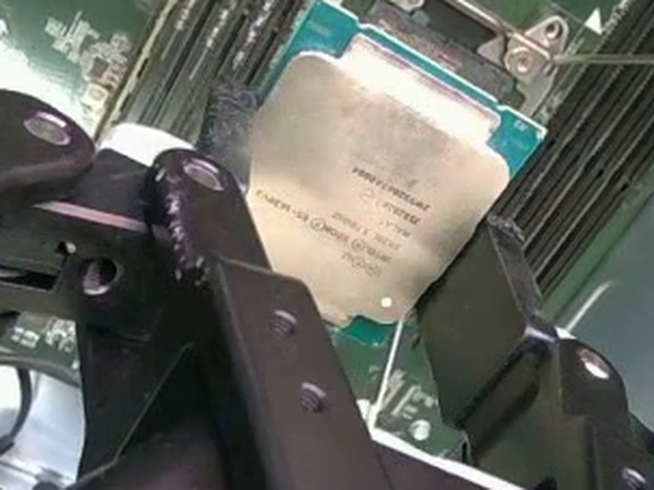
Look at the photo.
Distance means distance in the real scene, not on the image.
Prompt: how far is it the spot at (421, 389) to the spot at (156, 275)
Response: 23.3 cm

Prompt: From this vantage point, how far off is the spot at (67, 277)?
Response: 10.3 cm

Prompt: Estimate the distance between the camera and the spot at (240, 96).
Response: 14.2 cm

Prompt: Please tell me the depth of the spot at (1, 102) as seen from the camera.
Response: 10.3 cm

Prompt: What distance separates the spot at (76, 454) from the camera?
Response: 34.4 cm

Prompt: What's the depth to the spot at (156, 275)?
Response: 10.3 cm

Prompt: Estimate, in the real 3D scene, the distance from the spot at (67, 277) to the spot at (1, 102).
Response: 2.3 cm

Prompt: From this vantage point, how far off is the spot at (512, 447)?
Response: 11.5 cm

